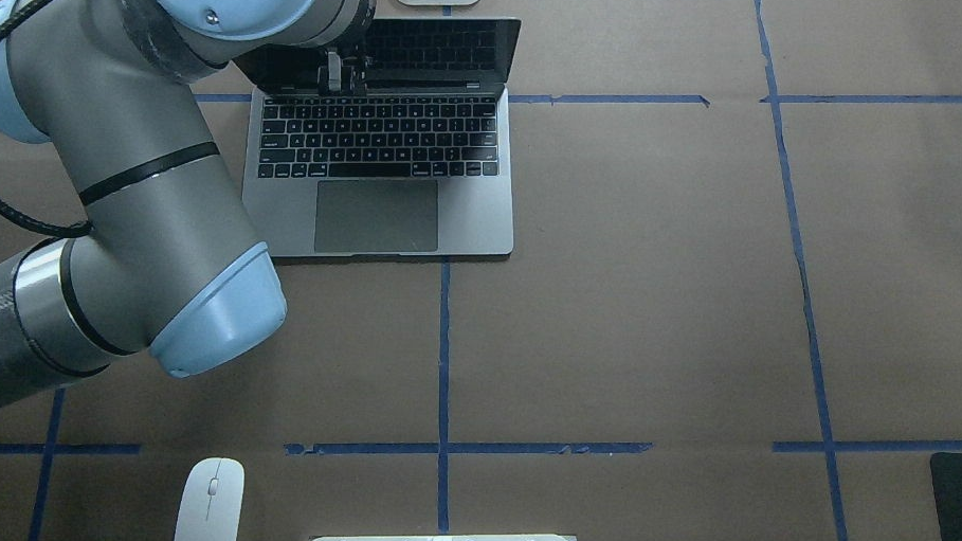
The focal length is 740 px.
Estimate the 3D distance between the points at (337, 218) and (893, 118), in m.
0.675
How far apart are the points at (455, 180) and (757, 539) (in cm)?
48.0
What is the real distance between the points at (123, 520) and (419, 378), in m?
0.320
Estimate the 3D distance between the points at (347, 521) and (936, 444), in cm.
60.7
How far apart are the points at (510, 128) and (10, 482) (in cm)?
64.2
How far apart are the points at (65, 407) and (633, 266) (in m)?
0.619
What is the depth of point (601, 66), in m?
0.918
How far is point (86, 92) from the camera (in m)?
0.365
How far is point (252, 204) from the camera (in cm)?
83.4
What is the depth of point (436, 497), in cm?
73.8
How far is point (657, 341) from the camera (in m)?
0.796
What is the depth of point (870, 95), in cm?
90.1
